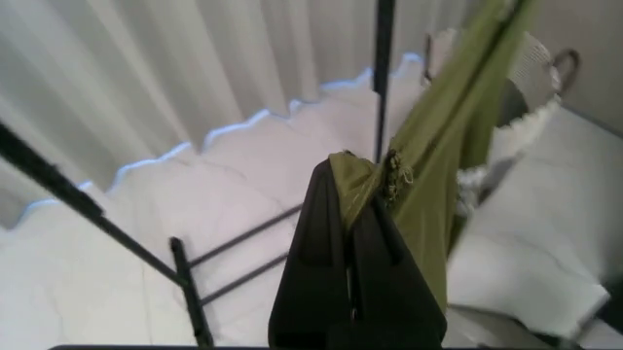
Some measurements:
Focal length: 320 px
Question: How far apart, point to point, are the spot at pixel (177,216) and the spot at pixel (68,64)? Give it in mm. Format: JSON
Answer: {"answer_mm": 621}

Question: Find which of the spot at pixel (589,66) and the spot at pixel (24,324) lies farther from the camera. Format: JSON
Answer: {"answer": "spot at pixel (589,66)"}

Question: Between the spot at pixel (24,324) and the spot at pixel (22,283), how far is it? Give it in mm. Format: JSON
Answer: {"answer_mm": 163}

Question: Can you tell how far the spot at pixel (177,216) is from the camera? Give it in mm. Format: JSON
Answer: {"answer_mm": 1209}

